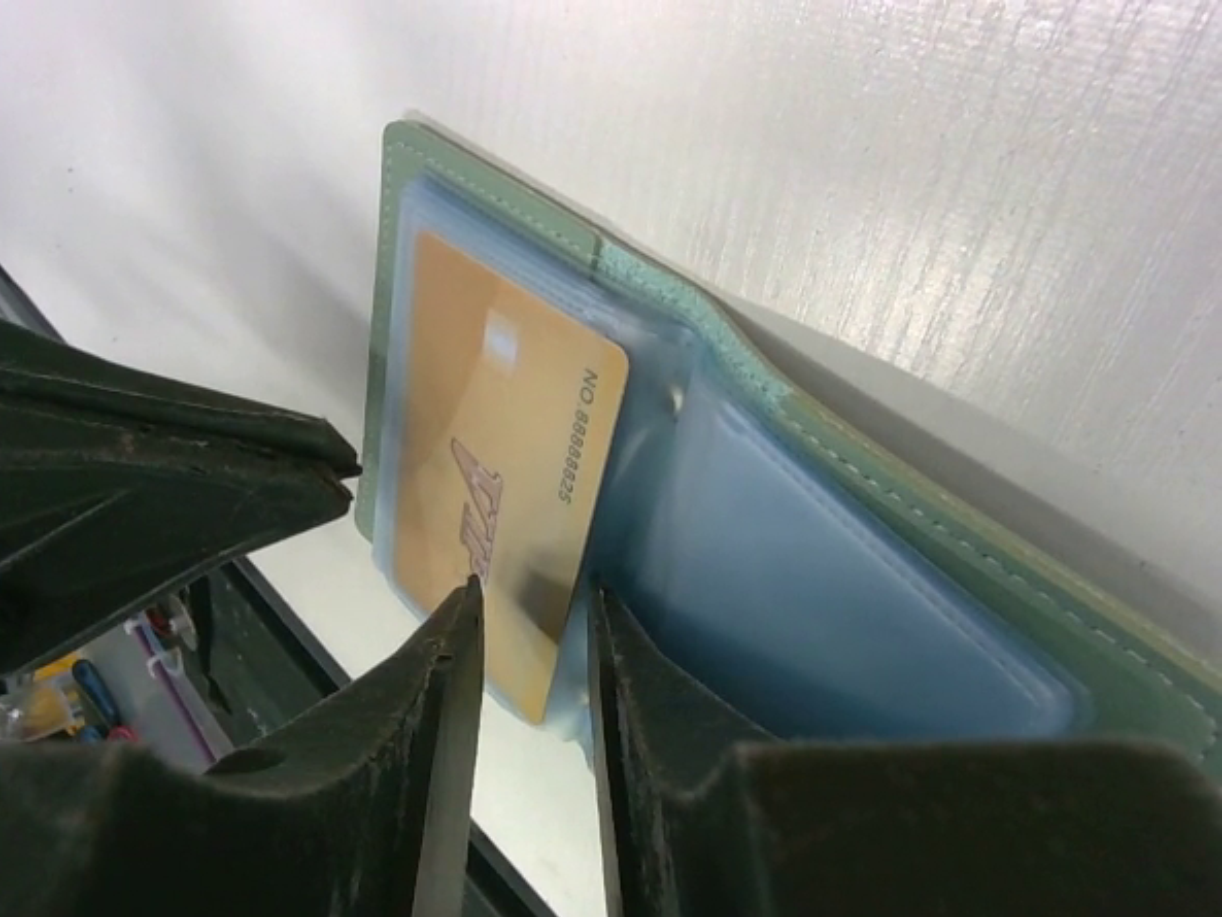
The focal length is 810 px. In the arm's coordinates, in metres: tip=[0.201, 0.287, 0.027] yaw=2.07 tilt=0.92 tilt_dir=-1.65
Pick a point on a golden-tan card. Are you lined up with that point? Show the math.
Golden-tan card: at (514, 386)
Spot straight below the gripper: (545, 601)
Gap right in the image ≈ -0.008 m
Gap up in the image ≈ 0.040 m
Image right, in the arm's axes = (cos(yaw), sin(yaw)) = (cos(2.07), sin(2.07)) = (-0.479, 0.878)
Image up, in the arm's axes = (-sin(yaw), cos(yaw)) = (-0.878, -0.479)
Move = gap right · image right + gap up · image up = -0.008 · (-0.479, 0.878) + 0.040 · (-0.878, -0.479) = (-0.031, -0.026) m
Target = tip + move = (0.201, 0.287) + (-0.031, -0.026) = (0.170, 0.261) m
Length of the move = √((-0.031)² + (-0.026)²) = 0.040 m
Lined up (within 0.02 m)? 0.040 ≥ 0.02, so no
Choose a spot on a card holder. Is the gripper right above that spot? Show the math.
Card holder: at (847, 602)
Spot straight below the gripper: (545, 601)
Gap right in the image ≈ 0.056 m
Gap up in the image ≈ 0.024 m
Image right, in the arm's axes = (cos(yaw), sin(yaw)) = (cos(2.07), sin(2.07)) = (-0.479, 0.878)
Image up, in the arm's axes = (-sin(yaw), cos(yaw)) = (-0.878, -0.479)
Move = gap right · image right + gap up · image up = 0.056 · (-0.479, 0.878) + 0.024 · (-0.878, -0.479) = (-0.048, 0.038) m
Target = tip + move = (0.201, 0.287) + (-0.048, 0.038) = (0.153, 0.325) m
Length of the move = √((-0.048)² + 0.038²) = 0.061 m
Lined up (within 0.02 m)? 0.061 ≥ 0.02, so no
